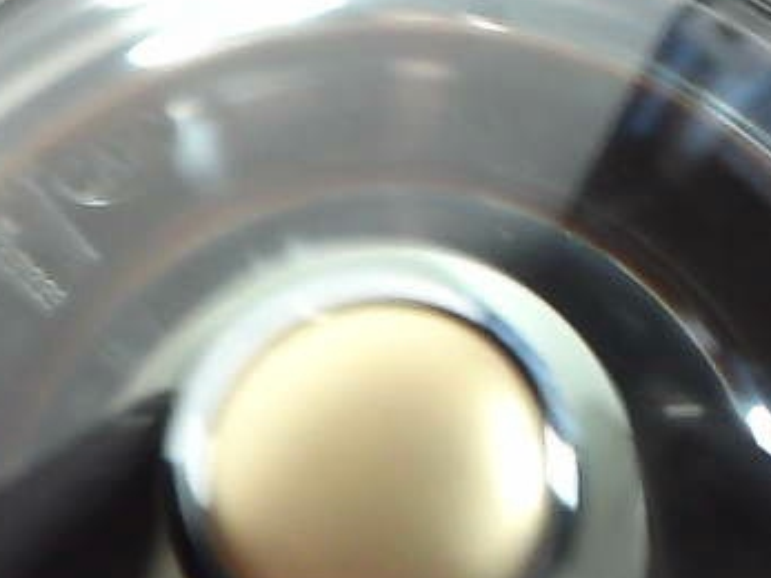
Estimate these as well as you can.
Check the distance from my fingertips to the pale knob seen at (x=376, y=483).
0.020 m.
